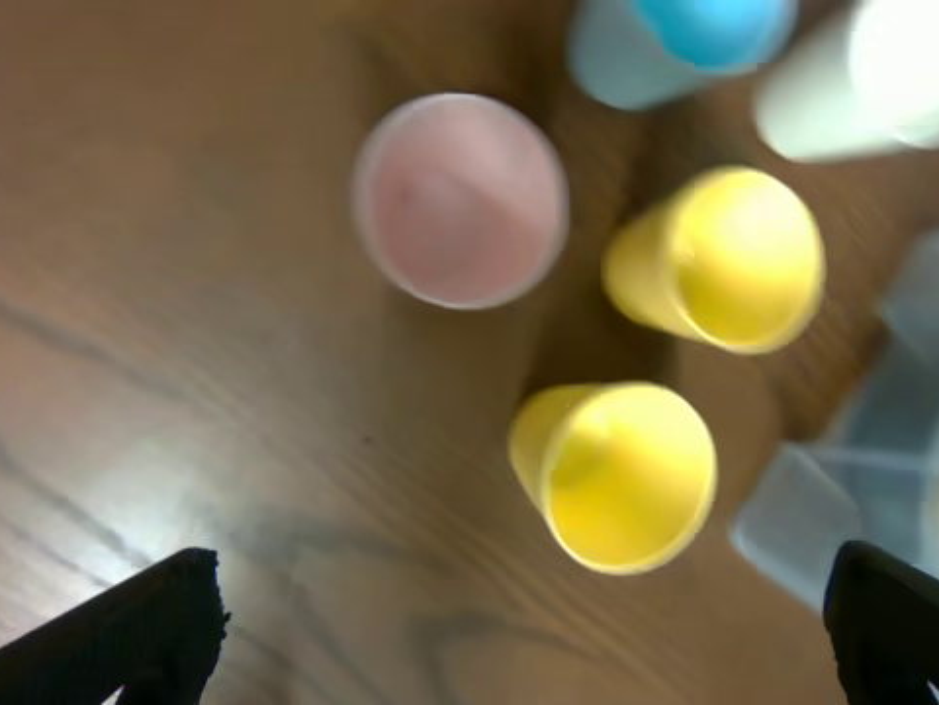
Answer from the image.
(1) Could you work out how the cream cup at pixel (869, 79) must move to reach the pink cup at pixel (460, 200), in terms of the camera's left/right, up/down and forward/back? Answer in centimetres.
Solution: Left: 18.7 cm, down: 5.0 cm, forward: 2.5 cm.
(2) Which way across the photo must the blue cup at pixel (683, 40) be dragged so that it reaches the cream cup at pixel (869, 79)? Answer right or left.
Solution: Right.
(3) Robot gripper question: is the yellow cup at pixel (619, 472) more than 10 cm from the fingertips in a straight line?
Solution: Yes.
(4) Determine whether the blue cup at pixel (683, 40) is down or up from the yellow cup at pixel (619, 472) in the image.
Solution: Up.
